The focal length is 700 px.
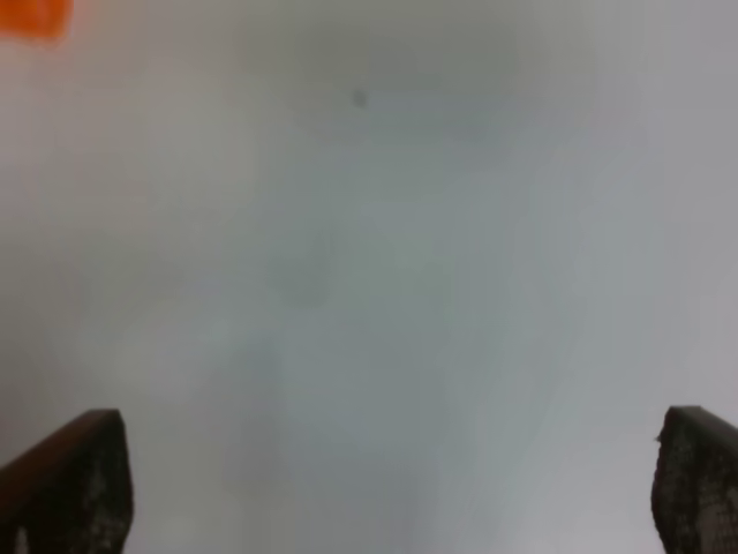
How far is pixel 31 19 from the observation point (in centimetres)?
37.3

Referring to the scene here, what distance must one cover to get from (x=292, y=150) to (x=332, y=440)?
0.153m

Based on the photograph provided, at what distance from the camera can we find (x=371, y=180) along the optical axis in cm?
37.6

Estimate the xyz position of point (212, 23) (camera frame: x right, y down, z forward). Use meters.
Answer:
(-0.087, -0.139, 0.388)

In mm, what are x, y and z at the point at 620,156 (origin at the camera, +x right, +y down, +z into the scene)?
(137, -67, 388)

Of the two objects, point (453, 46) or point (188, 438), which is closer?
point (188, 438)

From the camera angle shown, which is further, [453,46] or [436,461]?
[453,46]

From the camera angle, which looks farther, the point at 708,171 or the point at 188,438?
the point at 708,171

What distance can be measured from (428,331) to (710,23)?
24.6cm

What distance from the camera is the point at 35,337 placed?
1.132 ft

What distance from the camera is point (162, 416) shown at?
340 mm

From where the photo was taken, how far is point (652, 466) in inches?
13.75

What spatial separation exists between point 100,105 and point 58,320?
11.5cm

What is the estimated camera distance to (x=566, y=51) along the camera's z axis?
39.9 centimetres

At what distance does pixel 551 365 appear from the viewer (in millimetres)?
360

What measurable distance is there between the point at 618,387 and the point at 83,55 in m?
0.330

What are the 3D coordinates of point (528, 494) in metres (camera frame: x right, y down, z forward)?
(0.076, 0.105, 0.343)

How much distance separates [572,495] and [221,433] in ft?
0.566

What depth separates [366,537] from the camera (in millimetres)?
332

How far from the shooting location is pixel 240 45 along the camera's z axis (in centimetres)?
38.6

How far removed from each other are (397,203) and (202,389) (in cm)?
13.8
